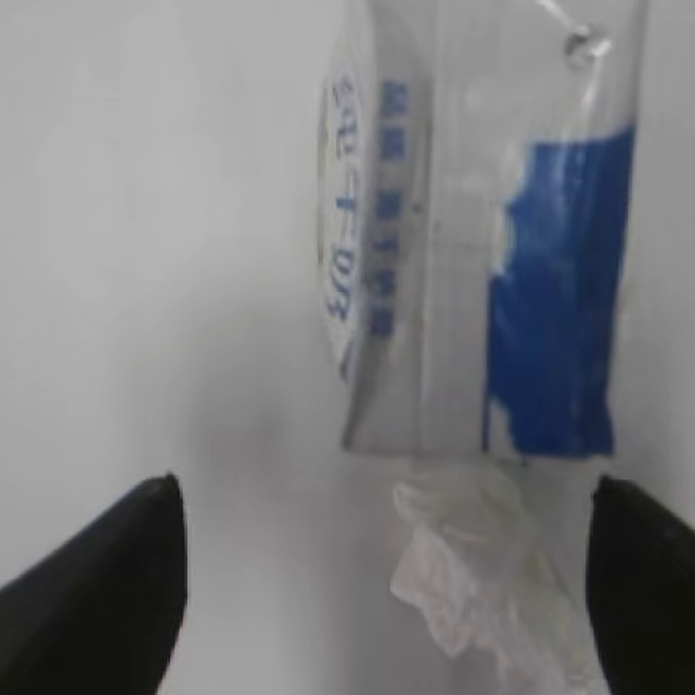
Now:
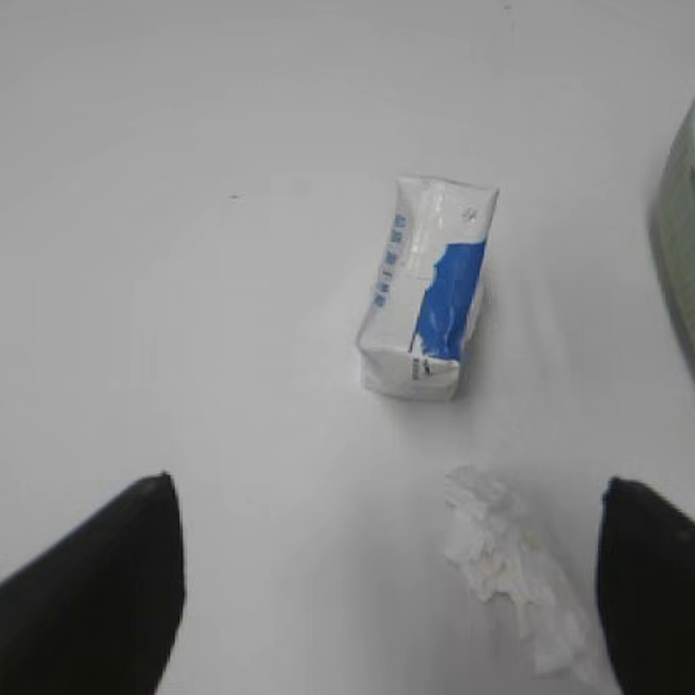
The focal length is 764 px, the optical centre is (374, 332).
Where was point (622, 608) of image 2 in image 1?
on the gripper
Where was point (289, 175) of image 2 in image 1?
out of view
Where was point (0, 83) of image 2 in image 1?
out of view
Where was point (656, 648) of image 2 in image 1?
on the gripper
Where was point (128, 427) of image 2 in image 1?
out of view
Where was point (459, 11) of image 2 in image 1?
out of view
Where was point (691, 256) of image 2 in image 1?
out of view
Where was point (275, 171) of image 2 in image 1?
out of view
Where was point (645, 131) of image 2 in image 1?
out of view
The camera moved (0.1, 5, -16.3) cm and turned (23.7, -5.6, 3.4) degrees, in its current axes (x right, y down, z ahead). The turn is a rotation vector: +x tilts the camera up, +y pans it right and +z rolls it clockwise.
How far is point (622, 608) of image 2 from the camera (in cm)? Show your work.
Match in image 1: it moves with the camera, so can't triangulate
Depth ≈ 10.8 cm
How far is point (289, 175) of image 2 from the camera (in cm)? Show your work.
Match in image 1: out of view, so can't triangulate
Depth ≈ 37.9 cm
